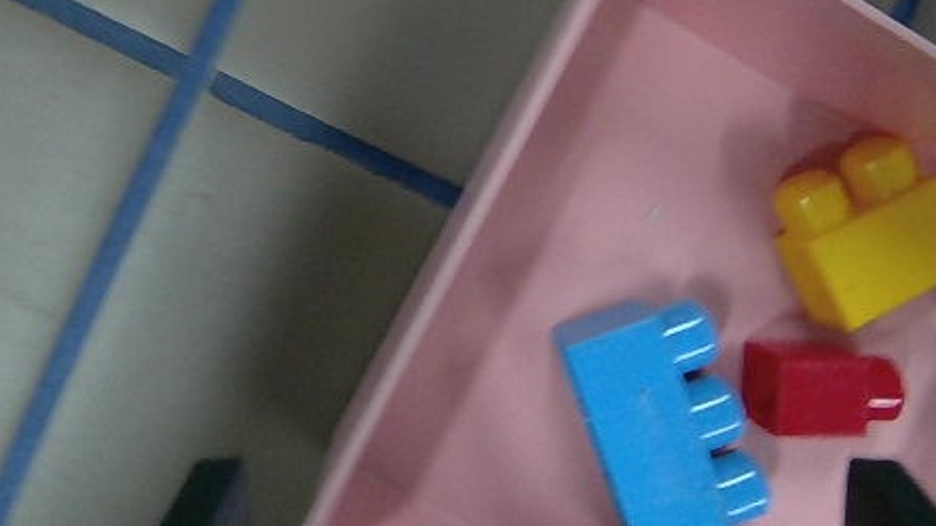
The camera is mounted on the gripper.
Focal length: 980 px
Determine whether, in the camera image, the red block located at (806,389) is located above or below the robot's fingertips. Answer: Above.
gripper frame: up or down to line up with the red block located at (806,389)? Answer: Down.
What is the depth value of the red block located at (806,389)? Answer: Roughly 37.0 cm.
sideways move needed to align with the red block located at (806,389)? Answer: 11.0 cm right.
